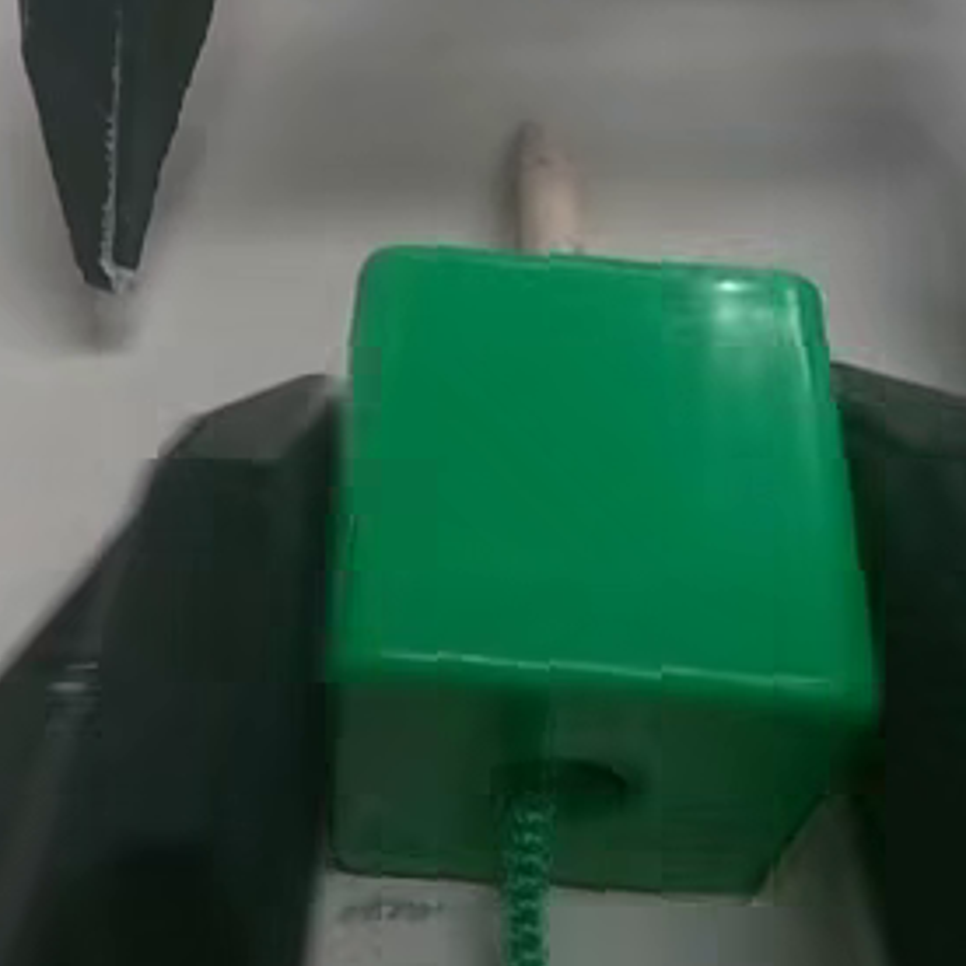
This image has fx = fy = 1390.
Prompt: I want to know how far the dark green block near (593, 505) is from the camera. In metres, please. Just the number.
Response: 0.076

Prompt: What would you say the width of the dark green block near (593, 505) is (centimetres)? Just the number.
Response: 2.8

